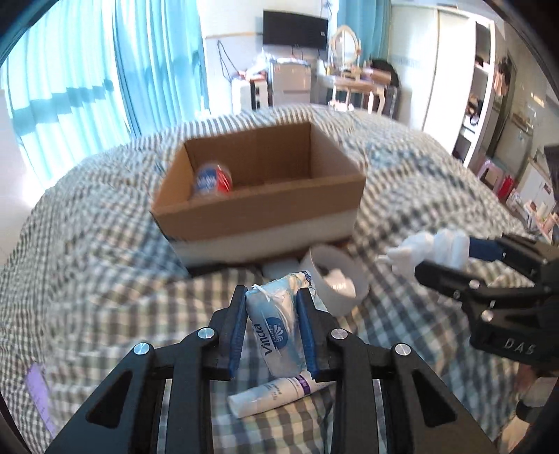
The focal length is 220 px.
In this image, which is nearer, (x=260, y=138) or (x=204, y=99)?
(x=260, y=138)

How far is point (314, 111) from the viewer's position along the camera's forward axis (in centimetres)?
62.3

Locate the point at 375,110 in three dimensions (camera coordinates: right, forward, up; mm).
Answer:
(1242, 2017, 1542)

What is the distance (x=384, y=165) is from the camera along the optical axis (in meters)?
0.383

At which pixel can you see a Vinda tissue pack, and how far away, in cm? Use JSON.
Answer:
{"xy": [274, 332], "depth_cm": 9.9}

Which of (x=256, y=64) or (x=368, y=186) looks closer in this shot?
(x=368, y=186)

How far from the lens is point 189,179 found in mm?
312

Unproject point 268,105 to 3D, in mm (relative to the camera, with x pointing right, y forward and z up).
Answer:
(-29, 1761, 1274)

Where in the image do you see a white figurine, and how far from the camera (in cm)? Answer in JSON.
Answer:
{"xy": [430, 250], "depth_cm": 12.9}

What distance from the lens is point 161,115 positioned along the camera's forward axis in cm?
181.2

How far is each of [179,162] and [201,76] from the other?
218.3 centimetres

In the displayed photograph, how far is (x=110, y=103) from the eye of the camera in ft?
3.956

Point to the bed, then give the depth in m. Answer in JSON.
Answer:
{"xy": [105, 279], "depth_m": 0.174}

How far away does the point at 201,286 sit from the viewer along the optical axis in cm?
21.3

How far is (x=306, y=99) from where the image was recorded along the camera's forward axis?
1803mm

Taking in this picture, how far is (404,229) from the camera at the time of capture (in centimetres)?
25.3

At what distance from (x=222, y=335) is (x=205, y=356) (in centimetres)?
1.2

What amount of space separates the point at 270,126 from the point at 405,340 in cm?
35.0

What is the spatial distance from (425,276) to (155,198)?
0.259 m
